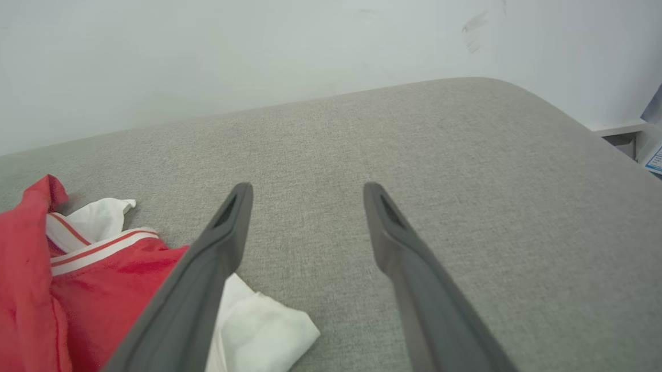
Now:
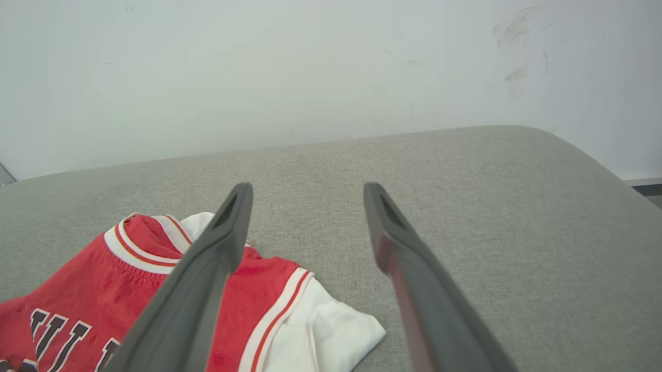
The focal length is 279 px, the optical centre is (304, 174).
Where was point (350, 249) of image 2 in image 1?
[283, 229]
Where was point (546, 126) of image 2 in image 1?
[505, 81]
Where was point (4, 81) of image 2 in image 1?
out of view
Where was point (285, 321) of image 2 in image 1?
hidden
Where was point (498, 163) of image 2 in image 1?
[457, 116]
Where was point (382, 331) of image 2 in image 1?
[315, 331]
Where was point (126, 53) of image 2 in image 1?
[24, 14]
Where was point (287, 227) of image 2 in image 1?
[209, 208]
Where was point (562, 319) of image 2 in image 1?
[535, 292]
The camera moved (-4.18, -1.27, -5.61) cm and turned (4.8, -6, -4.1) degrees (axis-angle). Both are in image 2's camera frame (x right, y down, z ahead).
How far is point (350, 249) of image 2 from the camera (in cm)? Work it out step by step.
Match in image 1: (283, 229)
Lens distortion: small
With the camera's turn undone = (283, 229) rotated by (-4.8, 6, 4.1) degrees = (307, 253)
Parallax in x = 307 - 350 = -43 px
Pixels from centre = 307 - 304 = 3 px
Depth = (focal length * move right - pixels from centre * move ahead) / parallax = (279 * (-4.18) - 3 * (-5.61)) / (-43) = (-1166.22 - (-16.83)) / (-43) = -1149.39 / (-43) = 26.7 cm
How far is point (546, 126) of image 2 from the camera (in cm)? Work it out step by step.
Match in image 1: (505, 81)
Lens distortion: too large to triangulate
Depth: about 60.1 cm
